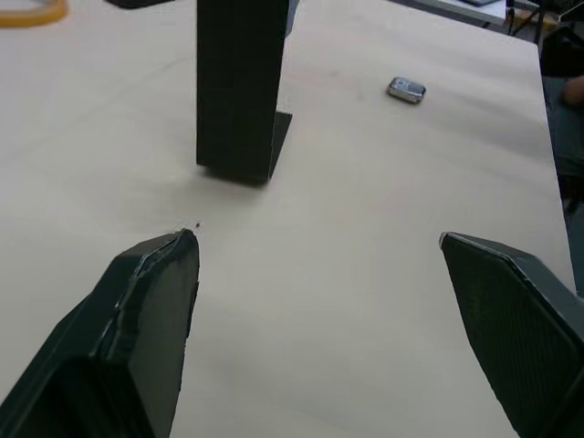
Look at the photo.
<question>camera to the surface at <506, 283> distance pls</question>
<answer>7.1 centimeters</answer>
<question>I'd like the distance from the camera to the surface at <534, 377>.</question>
<answer>6.4 centimeters</answer>
<question>The surface at <456, 252> or the surface at <508, 349>: which one is nearer the camera?</question>
<answer>The surface at <508, 349></answer>
<question>Of the two, the surface at <550, 326> and the surface at <468, 245>, which is closest to the camera?</question>
<answer>The surface at <550, 326></answer>
<question>Next, the distance between the surface at <550, 326> and the surface at <495, 354>.</question>
<answer>1.8 centimeters</answer>
<question>How far is the surface at <495, 354> from where the picture was taken?</question>
<answer>7.5 centimeters</answer>
<question>What is the true 3D distance from the surface at <534, 377> to the surface at <508, 349>?</question>
<answer>0.7 centimeters</answer>
